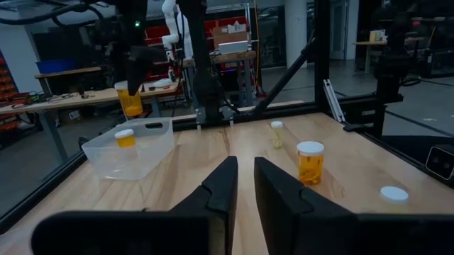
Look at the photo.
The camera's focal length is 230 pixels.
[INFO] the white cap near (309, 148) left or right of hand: right
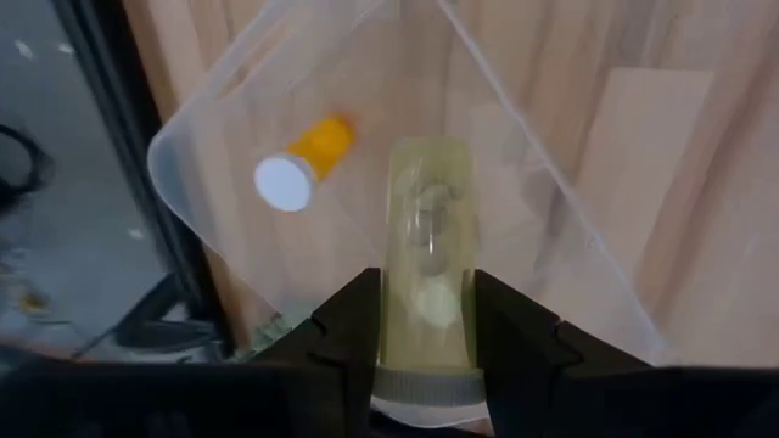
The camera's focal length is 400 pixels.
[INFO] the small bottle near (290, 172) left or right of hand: left
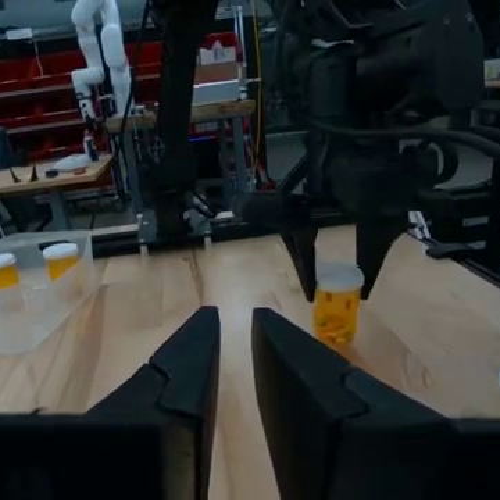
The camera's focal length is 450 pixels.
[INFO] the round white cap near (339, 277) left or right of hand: right
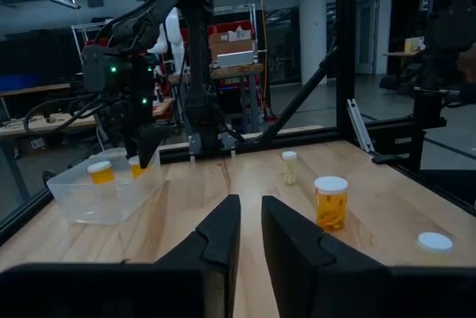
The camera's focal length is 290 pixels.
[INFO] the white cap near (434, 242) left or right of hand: right
